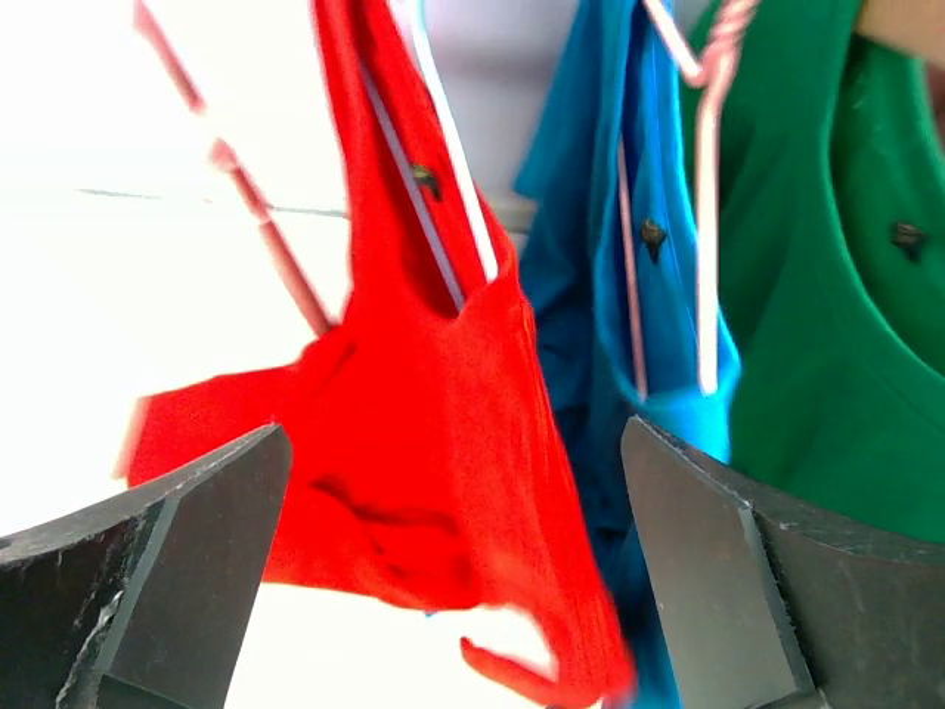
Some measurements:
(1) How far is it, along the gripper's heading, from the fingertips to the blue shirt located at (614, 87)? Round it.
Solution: Around 18 cm.
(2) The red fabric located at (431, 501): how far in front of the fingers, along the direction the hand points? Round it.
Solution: Around 14 cm.
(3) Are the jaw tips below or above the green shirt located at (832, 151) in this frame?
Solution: Below.
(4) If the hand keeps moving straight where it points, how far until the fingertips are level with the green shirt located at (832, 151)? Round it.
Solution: Around 15 cm.
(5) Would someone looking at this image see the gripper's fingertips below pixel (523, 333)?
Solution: Yes.
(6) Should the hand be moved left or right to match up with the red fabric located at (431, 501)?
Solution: Left.
